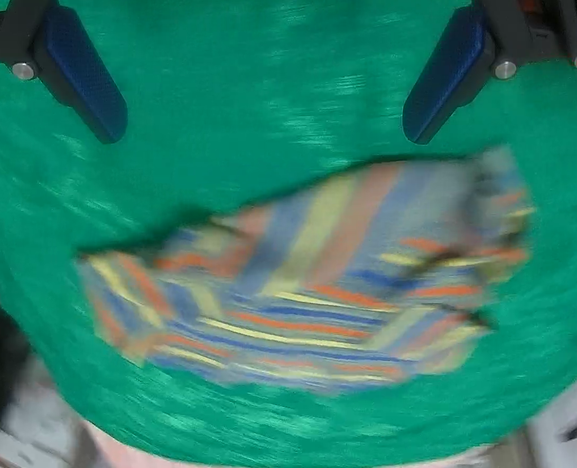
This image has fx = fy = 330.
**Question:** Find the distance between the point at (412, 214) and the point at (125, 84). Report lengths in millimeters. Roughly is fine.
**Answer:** 244 mm.

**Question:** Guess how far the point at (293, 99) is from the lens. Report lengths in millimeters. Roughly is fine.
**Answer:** 217 mm.

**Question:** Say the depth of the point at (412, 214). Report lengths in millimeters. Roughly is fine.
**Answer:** 247 mm.

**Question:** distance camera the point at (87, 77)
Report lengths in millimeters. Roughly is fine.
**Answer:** 75 mm.

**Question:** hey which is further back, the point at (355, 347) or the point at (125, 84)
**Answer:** The point at (355, 347).

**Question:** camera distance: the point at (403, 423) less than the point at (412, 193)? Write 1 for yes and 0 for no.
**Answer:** 0

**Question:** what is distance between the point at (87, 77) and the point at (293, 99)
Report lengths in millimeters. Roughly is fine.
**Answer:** 163 mm.

